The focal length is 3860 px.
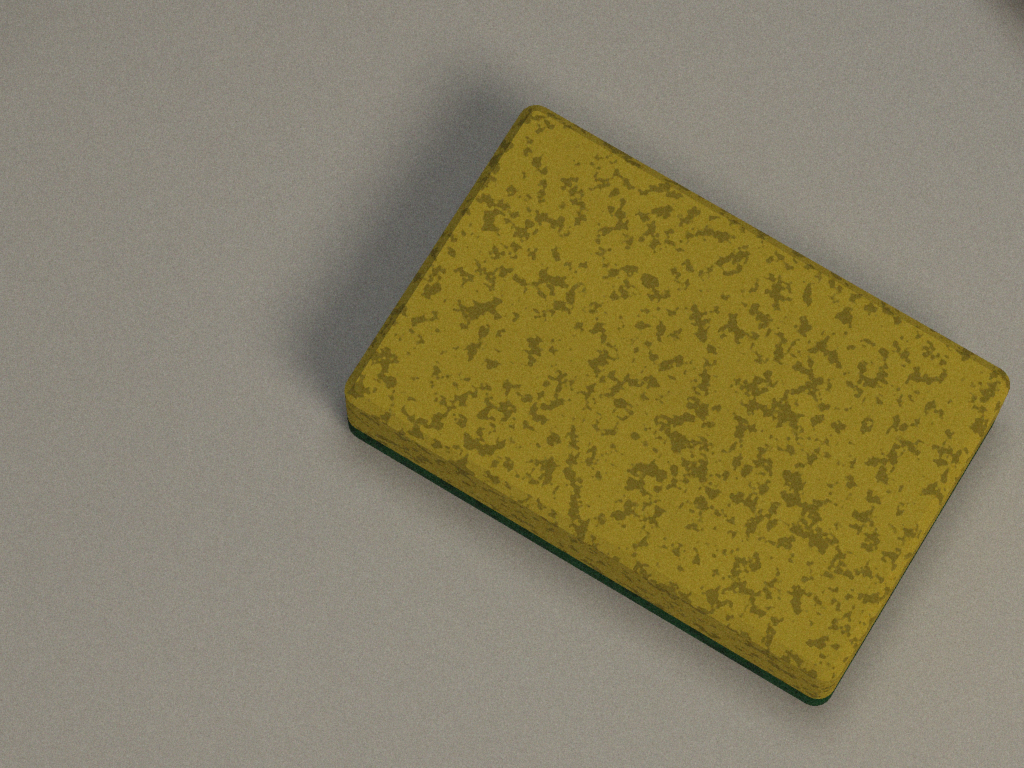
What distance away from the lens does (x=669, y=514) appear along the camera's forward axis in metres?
0.764

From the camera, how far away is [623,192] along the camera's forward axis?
78.3 cm

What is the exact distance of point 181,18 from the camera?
822 millimetres

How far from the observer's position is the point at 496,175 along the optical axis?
0.784 m

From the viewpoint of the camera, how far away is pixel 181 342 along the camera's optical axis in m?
0.802

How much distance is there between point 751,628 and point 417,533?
7.6 cm

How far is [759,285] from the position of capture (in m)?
0.778

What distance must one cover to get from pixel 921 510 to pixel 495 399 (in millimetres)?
87

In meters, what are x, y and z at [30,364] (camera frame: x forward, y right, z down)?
(0.800, -0.100, -0.004)

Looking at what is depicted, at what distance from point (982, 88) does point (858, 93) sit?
0.026 metres

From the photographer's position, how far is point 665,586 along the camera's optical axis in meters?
0.761

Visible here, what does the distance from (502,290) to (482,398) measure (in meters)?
0.023

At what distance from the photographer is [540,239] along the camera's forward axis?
0.780 meters

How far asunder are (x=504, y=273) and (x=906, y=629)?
0.109 m

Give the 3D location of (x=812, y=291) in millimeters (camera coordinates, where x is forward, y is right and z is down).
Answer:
(777, 60, -19)

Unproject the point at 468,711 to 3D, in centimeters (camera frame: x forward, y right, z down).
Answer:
(78.0, -0.9, 6.6)

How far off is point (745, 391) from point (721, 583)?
0.040 meters

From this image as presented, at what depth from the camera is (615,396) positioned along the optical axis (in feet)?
2.529
